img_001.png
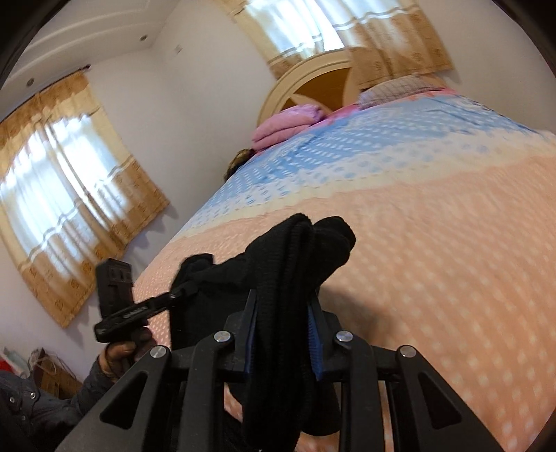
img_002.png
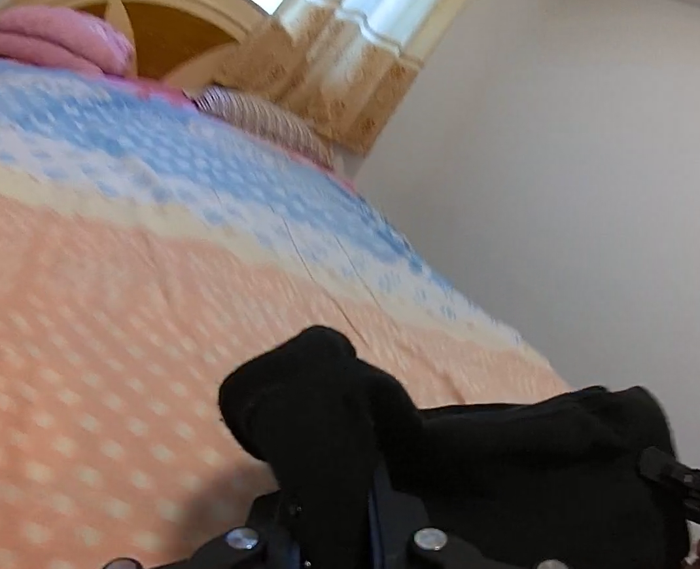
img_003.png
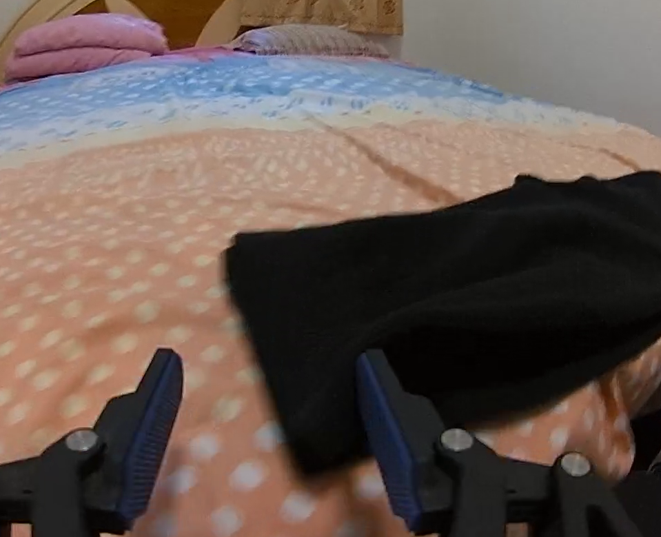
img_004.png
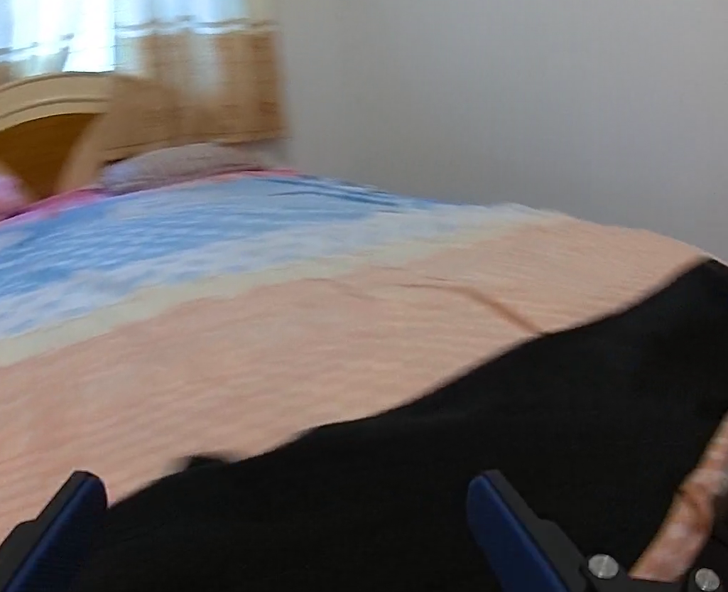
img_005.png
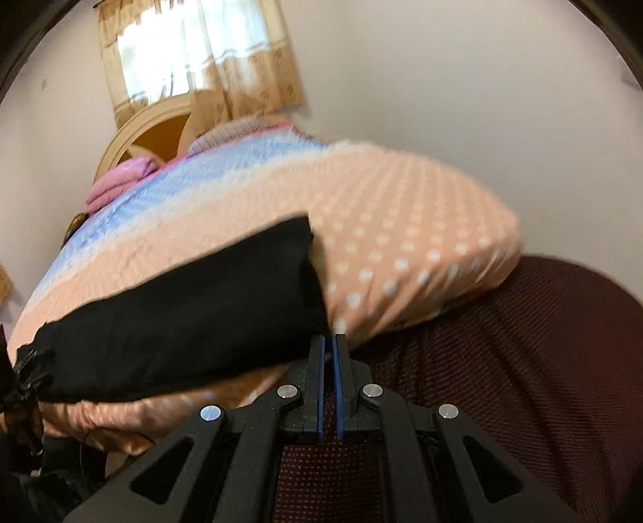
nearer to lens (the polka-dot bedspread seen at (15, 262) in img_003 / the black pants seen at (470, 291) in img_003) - the black pants
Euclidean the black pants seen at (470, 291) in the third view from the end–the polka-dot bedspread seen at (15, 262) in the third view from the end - 25 cm
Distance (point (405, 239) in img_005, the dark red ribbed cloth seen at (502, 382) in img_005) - 14 cm
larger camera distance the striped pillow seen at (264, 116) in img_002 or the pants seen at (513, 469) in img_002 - the striped pillow
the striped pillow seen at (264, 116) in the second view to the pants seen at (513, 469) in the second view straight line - 158 cm
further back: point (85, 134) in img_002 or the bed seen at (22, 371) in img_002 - point (85, 134) in img_002
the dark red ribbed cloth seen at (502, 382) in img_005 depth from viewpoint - 14 cm
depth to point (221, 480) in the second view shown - 17 cm
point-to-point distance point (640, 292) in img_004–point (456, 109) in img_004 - 148 cm
